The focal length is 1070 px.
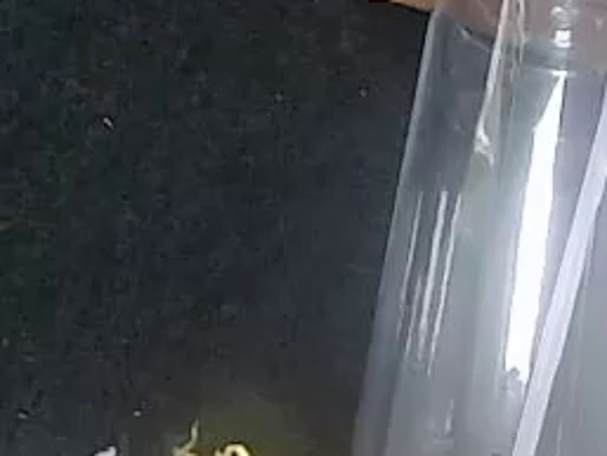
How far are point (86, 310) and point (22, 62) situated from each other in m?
0.04

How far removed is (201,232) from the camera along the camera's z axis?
0.568 ft

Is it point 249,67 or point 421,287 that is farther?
point 249,67

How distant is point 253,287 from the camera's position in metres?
0.17

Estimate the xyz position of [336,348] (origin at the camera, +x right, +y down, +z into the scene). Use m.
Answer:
(0.005, 0.019, 0.171)

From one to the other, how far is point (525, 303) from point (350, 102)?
58 mm

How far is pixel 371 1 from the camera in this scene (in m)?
0.20

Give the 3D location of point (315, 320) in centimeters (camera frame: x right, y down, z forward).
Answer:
(0.2, 1.5, 17.2)

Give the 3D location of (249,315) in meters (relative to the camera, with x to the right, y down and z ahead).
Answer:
(-0.009, 0.014, 0.170)

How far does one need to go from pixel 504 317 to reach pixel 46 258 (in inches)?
2.76

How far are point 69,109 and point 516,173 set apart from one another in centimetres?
7.2

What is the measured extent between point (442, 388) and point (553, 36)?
0.06m

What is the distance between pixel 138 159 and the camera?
0.574 feet

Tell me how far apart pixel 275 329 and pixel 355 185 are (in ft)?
0.10

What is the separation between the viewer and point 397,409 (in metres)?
0.15

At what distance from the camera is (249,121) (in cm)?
18.3

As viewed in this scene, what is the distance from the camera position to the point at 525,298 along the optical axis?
146mm

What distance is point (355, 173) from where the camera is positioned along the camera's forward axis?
0.18m

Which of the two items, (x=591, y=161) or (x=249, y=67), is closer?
(x=591, y=161)

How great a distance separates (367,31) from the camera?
0.20 metres
